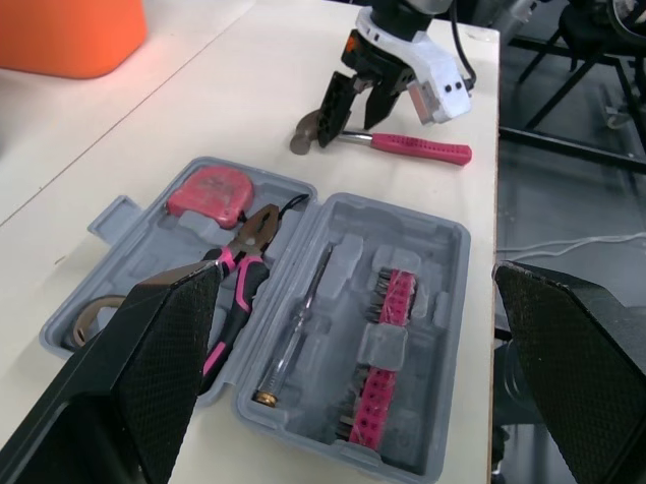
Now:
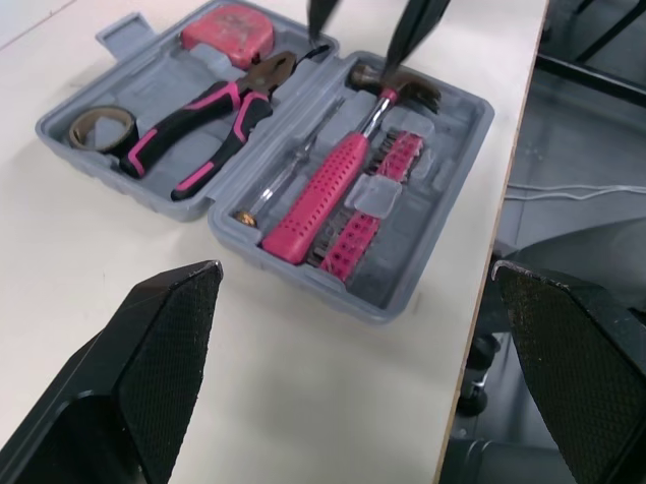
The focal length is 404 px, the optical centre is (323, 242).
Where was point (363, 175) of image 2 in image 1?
[368, 324]
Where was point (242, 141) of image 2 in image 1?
[247, 311]
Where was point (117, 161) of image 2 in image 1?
hidden
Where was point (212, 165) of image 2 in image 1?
[223, 344]
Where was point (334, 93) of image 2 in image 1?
[322, 241]
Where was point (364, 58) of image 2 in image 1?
[342, 200]
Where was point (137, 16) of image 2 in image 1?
[125, 199]
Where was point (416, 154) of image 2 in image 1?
[412, 292]
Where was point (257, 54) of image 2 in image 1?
[242, 212]
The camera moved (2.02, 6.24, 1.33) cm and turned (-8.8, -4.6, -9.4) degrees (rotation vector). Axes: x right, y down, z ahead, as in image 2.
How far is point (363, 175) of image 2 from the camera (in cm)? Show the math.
Same point in image 1: (368, 324)
Lens distortion: small
Corrected for the turn = (368, 324) rotated by (8.8, 4.6, 9.4) degrees = (391, 270)
Parallax in y = 270 - 175 = 95 px
Pixels from centre = 270 - 242 = 28 px
Depth = (focal length * move down - pixels from centre * move ahead) / parallax = (404 * 6.24 - 28 * 1.33) / 95 = (2520.96 - 37.24) / 95 = 2483.72 / 95 = 26.1 cm
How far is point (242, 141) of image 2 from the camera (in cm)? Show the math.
Same point in image 1: (247, 311)
Lens distortion: small
Corrected for the turn = (247, 311) rotated by (8.8, 4.6, 9.4) degrees = (276, 238)
Parallax in y = 238 - 141 = 97 px
Pixels from centre = 238 - 242 = -4 px
Depth = (focal length * move down - pixels from centre * move ahead) / parallax = (404 * 6.24 - (-4) * 1.33) / 97 = (2520.96 - (-5.32)) / 97 = 2526.28 / 97 = 26.0 cm
